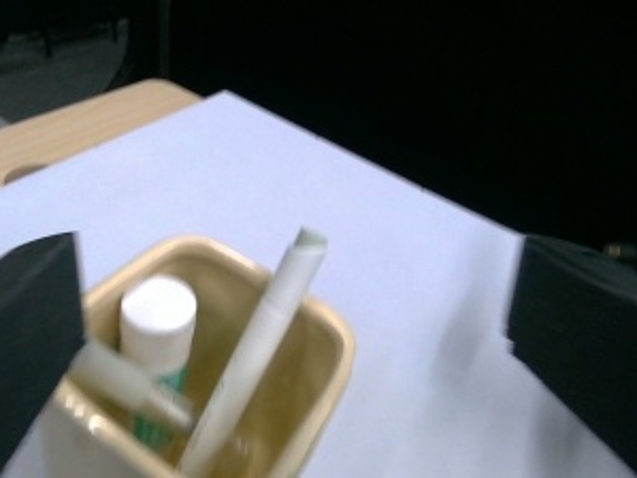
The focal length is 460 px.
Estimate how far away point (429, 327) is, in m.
0.321
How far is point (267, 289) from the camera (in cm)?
15.8
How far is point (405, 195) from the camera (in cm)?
44.7
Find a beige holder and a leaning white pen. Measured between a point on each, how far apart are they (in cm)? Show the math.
Beige holder: at (282, 387), depth ~ 18.7 cm
Leaning white pen: at (260, 351), depth ~ 15.7 cm
Gap across the image ~ 2.5 cm
Depth gap = 18.7 - 15.7 = 3.0 cm
Distance = sqrt(gap across the image**2 + depth gap**2) = sqrt(2.5**2 + 3.0**2) = 3.9 cm
